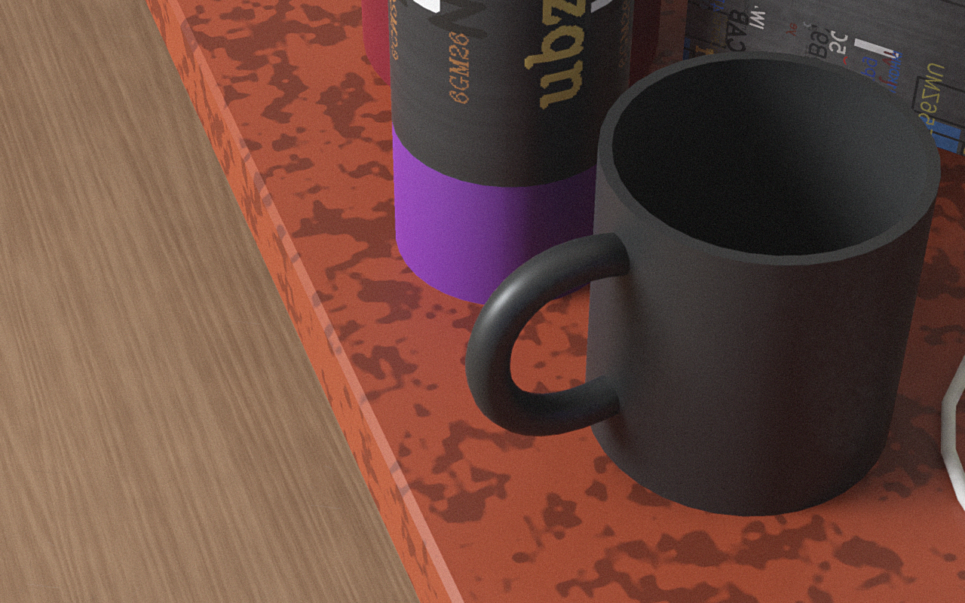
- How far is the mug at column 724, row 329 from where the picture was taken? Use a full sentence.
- From the look of it, the mug at column 724, row 329 is 17.3 inches from the camera.
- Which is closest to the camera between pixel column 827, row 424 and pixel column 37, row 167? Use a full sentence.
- Depth-wise, of pixel column 827, row 424 and pixel column 37, row 167, the nearer is pixel column 827, row 424.
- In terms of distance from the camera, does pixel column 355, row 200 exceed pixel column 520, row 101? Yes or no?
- Yes
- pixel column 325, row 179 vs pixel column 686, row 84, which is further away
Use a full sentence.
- In terms of distance to the camera, between pixel column 325, row 179 and pixel column 686, row 84 the larger belongs to pixel column 325, row 179.
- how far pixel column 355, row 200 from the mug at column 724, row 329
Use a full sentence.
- The actual distance between pixel column 355, row 200 and the mug at column 724, row 329 is close to 6.0 inches.
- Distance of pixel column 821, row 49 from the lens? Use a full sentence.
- Pixel column 821, row 49 lies at roughly 22.8 inches from the camera.
